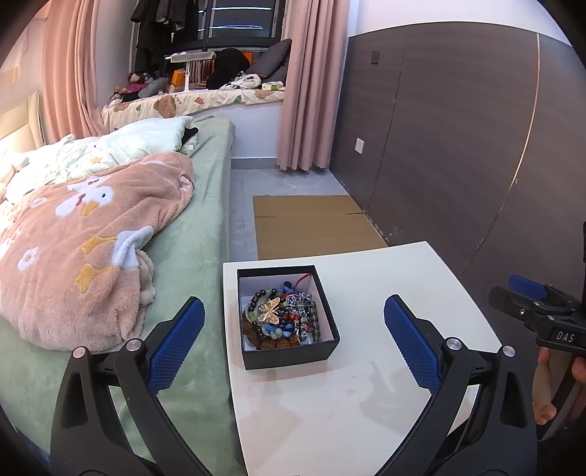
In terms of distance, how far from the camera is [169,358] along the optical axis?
0.07m

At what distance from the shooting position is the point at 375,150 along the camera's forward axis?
1227mm

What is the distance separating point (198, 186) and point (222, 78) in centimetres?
151.8

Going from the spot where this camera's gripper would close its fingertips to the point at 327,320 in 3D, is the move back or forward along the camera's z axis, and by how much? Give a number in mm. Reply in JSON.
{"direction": "forward", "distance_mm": 122}

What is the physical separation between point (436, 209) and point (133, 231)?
1022 millimetres

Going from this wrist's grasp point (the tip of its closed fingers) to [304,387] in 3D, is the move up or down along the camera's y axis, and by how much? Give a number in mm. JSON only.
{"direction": "down", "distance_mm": 149}

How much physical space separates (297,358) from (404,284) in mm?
246

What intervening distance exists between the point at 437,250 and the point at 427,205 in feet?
0.67

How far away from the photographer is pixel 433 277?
0.39 m

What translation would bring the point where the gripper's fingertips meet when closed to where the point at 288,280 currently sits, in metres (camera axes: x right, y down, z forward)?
(-0.008, 0.029, 0.183)

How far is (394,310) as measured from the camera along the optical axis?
9.7 cm

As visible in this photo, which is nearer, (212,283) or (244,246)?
(212,283)

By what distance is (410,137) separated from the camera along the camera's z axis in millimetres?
919

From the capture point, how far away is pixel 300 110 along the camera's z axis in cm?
144.4

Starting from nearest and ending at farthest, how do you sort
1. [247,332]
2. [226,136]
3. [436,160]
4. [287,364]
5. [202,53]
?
[287,364], [247,332], [436,160], [226,136], [202,53]

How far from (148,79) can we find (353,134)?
230.3 centimetres

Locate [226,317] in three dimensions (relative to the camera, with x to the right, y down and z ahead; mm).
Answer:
(-94, 116, 291)

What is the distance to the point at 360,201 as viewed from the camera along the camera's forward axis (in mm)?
1461

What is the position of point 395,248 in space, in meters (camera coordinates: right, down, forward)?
(0.216, 0.029, 0.447)

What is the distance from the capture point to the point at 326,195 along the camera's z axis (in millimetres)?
1561

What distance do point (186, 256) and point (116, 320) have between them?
18.4 centimetres

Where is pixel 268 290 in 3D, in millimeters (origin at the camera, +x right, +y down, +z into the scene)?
(-34, 75, 296)

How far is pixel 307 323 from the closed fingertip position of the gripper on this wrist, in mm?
160

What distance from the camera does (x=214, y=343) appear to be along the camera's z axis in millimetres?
266

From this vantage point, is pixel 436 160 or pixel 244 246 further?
pixel 244 246

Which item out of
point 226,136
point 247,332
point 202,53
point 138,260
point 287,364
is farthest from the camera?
point 202,53

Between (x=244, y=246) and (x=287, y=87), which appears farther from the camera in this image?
(x=287, y=87)
